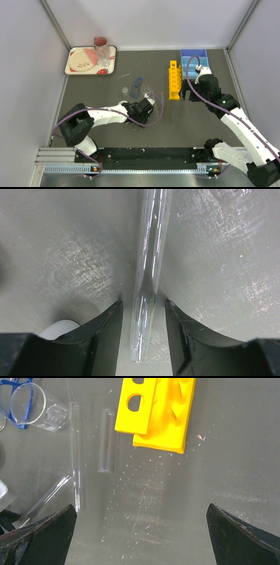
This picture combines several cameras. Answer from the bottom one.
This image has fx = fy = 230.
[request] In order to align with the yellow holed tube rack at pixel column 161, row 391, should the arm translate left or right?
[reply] Right
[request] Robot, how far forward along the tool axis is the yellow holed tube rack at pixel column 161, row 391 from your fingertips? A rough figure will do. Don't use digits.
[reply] Six inches
